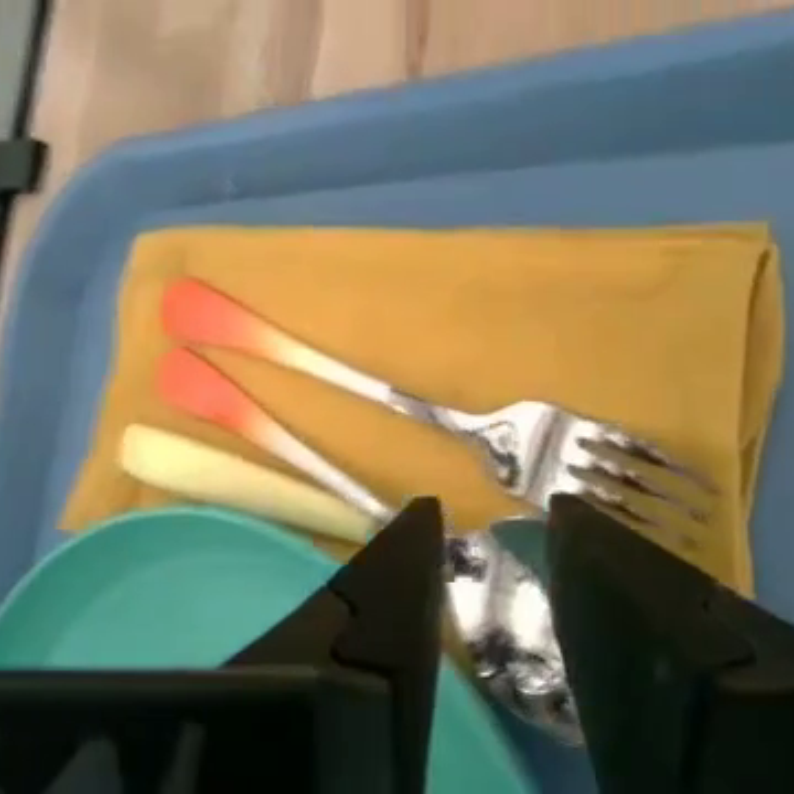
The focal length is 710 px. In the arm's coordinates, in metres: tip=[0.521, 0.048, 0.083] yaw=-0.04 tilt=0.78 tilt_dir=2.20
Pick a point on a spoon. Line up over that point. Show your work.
Spoon: at (499, 609)
Spot straight below the gripper: (620, 535)
Error right in the image ≈ -0.023 m
Error up in the image ≈ -0.016 m
Image right, in the arm's axes = (cos(yaw), sin(yaw)) = (cos(-0.04), sin(-0.04)) = (0.999, -0.040)
Image up, in the arm's axes = (-sin(yaw), cos(yaw)) = (0.040, 0.999)
Move = error right × image right + error up × image up = -0.023 × (0.999, -0.040) + (-0.016) × (0.040, 0.999) = (-0.024, -0.015) m
Goal = tip + move = (0.521, 0.048) + (-0.024, -0.015) = (0.497, 0.033) m
Distance to move = √((-0.024)² + (-0.015)²) = 0.028 m
Already lined up (within 0.02 m)? 0.028 ≥ 0.02, so no
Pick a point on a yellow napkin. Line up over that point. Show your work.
Yellow napkin: at (376, 287)
Spot straight below the gripper: (620, 535)
Error right in the image ≈ -0.066 m
Error up in the image ≈ 0.072 m
Image right, in the arm's axes = (cos(yaw), sin(yaw)) = (cos(-0.04), sin(-0.04)) = (0.999, -0.040)
Image up, in the arm's axes = (-sin(yaw), cos(yaw)) = (0.040, 0.999)
Move = error right × image right + error up × image up = -0.066 × (0.999, -0.040) + 0.072 × (0.040, 0.999) = (-0.063, 0.075) m
Goal = tip + move = (0.521, 0.048) + (-0.063, 0.075) = (0.458, 0.123) m
Distance to move = √((-0.063)² + 0.075²) = 0.098 m
Already lined up (within 0.02 m)? 0.098 ≥ 0.02, so no
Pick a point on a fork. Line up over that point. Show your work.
Fork: at (530, 431)
Spot straight below the gripper: (620, 535)
Error right in the image ≈ -0.019 m
Error up in the image ≈ 0.026 m
Image right, in the arm's axes = (cos(yaw), sin(yaw)) = (cos(-0.04), sin(-0.04)) = (0.999, -0.040)
Image up, in the arm's axes = (-sin(yaw), cos(yaw)) = (0.040, 0.999)
Move = error right × image right + error up × image up = -0.019 × (0.999, -0.040) + 0.026 × (0.040, 0.999) = (-0.018, 0.027) m
Goal = tip + move = (0.521, 0.048) + (-0.018, 0.027) = (0.503, 0.075) m
Distance to move = √((-0.018)² + 0.027²) = 0.032 m
Already lined up (within 0.02 m)? 0.032 ≥ 0.02, so no
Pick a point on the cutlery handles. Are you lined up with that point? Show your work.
Cutlery handles: at (201, 391)
Spot straight below the gripper: (620, 535)
Error right in the image ≈ -0.137 m
Error up in the image ≈ 0.050 m
Image right, in the arm's axes = (cos(yaw), sin(yaw)) = (cos(-0.04), sin(-0.04)) = (0.999, -0.040)
Image up, in the arm's axes = (-sin(yaw), cos(yaw)) = (0.040, 0.999)
Move = error right × image right + error up × image up = -0.137 × (0.999, -0.040) + 0.050 × (0.040, 0.999) = (-0.135, 0.055) m
Goal = tip + move = (0.521, 0.048) + (-0.135, 0.055) = (0.386, 0.103) m
Distance to move = √((-0.135)² + 0.055²) = 0.146 m
Lined up (within 0.02 m)? 0.146 ≥ 0.02, so no
